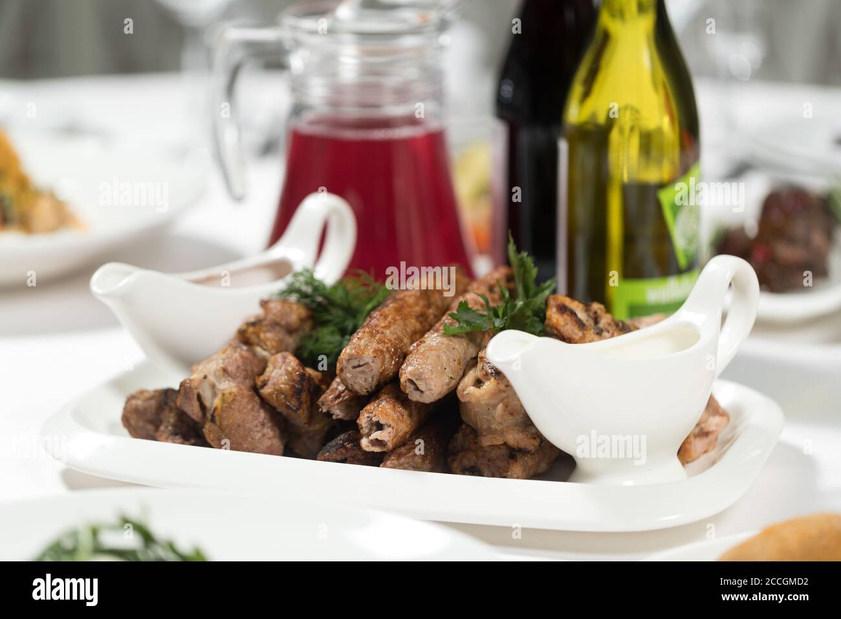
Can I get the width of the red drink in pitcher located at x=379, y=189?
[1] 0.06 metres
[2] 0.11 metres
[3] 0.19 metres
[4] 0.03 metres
[2] 0.11 metres
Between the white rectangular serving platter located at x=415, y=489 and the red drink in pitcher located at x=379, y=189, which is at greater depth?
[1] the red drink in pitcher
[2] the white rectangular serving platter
[1] the red drink in pitcher
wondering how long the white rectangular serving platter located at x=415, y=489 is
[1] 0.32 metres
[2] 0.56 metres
[1] 0.32 metres
